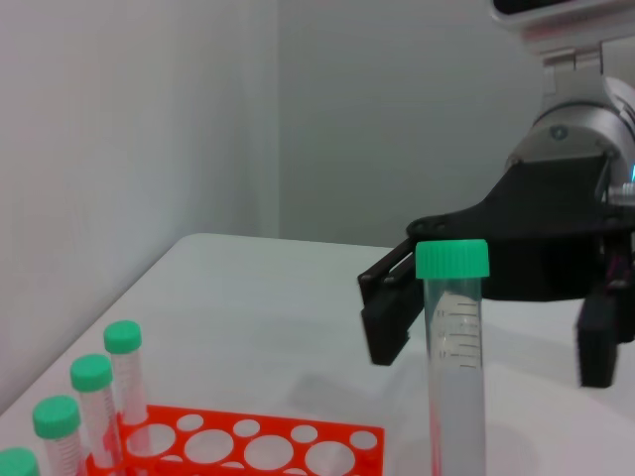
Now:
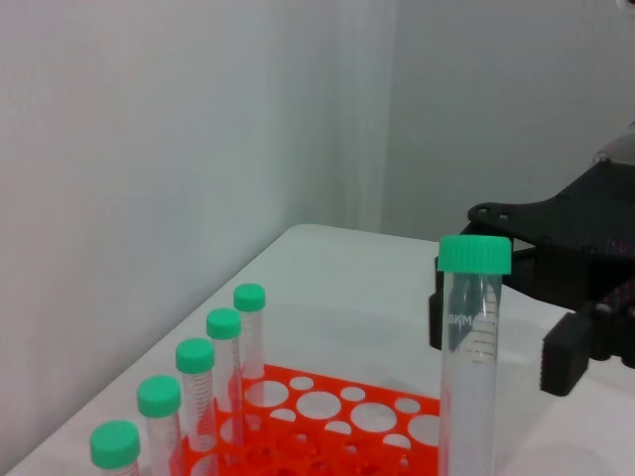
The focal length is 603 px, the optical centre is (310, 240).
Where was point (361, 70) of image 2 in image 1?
[247, 71]
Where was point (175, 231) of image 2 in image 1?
[43, 260]
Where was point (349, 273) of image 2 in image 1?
[246, 285]
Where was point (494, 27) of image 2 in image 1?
[377, 24]
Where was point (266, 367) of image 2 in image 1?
[149, 408]
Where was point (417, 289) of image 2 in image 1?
[315, 297]
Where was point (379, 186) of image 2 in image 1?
[276, 188]
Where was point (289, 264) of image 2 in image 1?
[181, 281]
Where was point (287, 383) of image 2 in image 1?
[174, 424]
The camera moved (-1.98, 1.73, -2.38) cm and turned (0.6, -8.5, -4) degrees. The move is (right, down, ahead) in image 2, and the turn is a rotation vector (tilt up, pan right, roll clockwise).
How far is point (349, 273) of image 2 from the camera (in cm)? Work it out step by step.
Match in image 1: (246, 285)
Lens distortion: small
Corrected for the turn = (246, 285) rotated by (-0.6, 8.5, 4) degrees = (332, 290)
Shift in x = 332 - 349 = -17 px
Pixels from centre = 332 - 310 = 22 px
Depth = (focal length * move right - pixels from centre * move ahead) / shift = (603 * (-1.98) - 22 * (-2.38)) / (-17) = (-1193.94 - (-52.36)) / (-17) = -1141.58 / (-17) = 67.2 cm
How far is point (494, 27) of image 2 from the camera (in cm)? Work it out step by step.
Match in image 1: (377, 24)
Lens distortion: small
Corrected for the turn = (377, 24) rotated by (-0.6, 8.5, 4) degrees = (485, 33)
Shift in x = 485 - 494 = -9 px, too small to triangulate
Depth by eye: about 92.3 cm
